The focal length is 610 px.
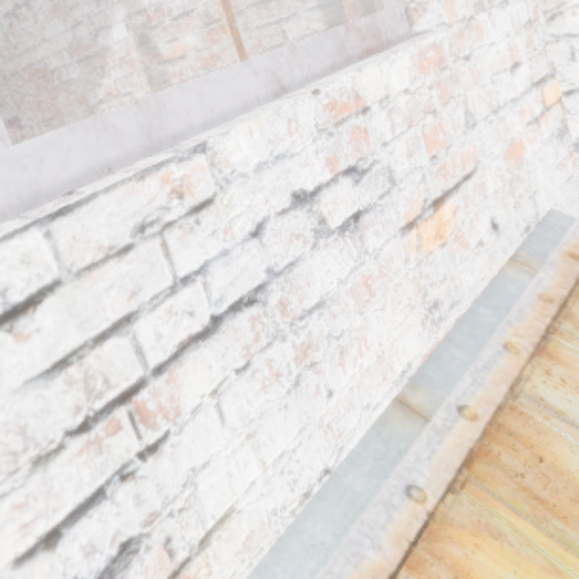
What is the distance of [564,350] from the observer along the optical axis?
1641 millimetres

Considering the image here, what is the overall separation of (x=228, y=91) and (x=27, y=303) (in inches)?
24.4

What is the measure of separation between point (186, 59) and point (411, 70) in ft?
5.39

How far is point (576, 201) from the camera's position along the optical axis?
7.60 feet

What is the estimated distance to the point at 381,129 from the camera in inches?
54.4

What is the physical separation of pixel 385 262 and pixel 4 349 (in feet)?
2.87

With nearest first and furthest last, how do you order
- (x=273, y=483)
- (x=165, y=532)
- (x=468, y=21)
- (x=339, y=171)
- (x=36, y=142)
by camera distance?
(x=36, y=142) → (x=165, y=532) → (x=273, y=483) → (x=339, y=171) → (x=468, y=21)

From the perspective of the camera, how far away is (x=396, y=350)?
56.8 inches

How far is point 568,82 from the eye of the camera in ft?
7.20

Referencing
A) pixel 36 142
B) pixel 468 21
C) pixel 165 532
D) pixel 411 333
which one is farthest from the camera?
pixel 468 21

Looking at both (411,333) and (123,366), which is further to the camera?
(411,333)

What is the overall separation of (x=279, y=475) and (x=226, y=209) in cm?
48

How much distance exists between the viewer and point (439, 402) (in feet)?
4.77

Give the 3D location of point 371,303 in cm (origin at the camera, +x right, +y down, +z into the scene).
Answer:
(17, 2, 137)

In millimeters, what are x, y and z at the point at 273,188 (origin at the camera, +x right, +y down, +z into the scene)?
(-33, -192, 1118)

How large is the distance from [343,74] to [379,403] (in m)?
0.71

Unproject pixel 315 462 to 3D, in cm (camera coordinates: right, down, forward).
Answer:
(4, 31, 124)

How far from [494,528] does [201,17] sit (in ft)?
7.44

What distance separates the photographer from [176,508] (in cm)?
99

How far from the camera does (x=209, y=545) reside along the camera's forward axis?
3.42 ft

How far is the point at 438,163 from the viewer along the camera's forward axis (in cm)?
158

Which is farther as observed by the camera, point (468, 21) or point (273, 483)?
point (468, 21)

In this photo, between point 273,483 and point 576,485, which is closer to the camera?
point 273,483
